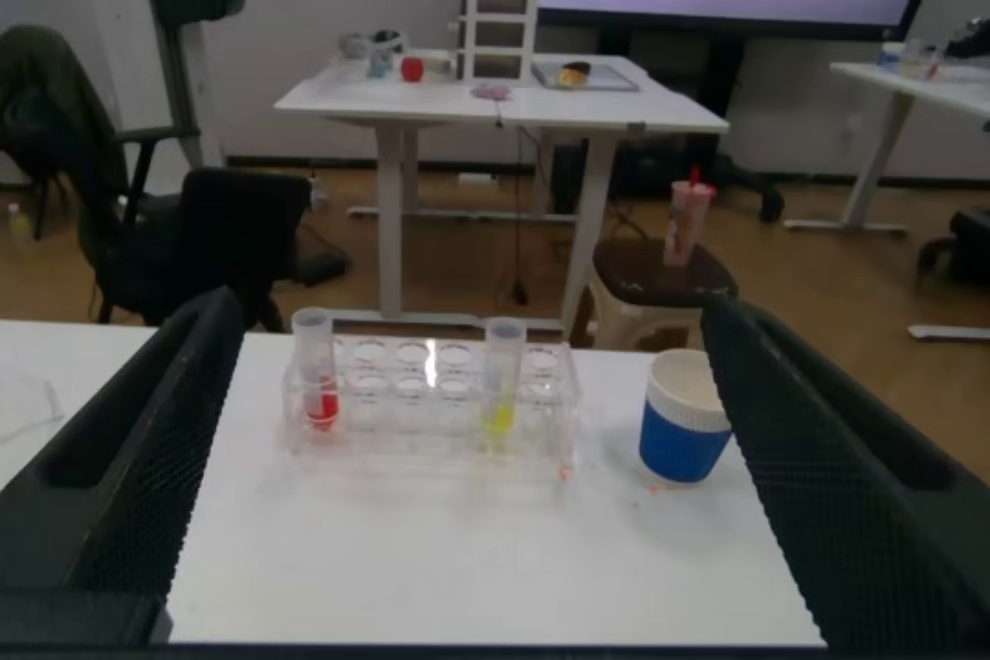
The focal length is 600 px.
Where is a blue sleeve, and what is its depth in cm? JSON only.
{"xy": [684, 418], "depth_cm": 43.5}
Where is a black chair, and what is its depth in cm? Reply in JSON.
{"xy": [204, 228], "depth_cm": 112.9}
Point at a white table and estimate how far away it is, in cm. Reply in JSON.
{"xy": [450, 549], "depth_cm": 42.9}
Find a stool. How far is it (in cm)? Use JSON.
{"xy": [662, 275], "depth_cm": 132.1}
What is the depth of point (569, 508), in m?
0.460
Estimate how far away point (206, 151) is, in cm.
214.4
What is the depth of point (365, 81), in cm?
187.2
